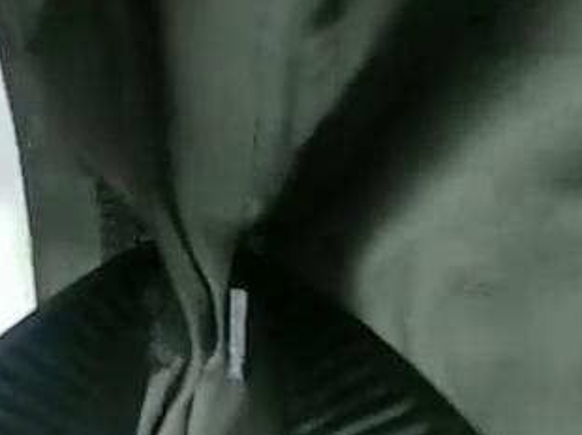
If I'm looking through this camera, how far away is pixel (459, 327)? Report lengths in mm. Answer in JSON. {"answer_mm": 141}
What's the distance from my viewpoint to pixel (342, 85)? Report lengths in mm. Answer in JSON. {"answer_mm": 119}
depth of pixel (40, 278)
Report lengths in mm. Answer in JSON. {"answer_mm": 132}
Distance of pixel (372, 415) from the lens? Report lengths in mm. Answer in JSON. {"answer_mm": 95}
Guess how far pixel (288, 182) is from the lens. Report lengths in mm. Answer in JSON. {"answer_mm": 126}
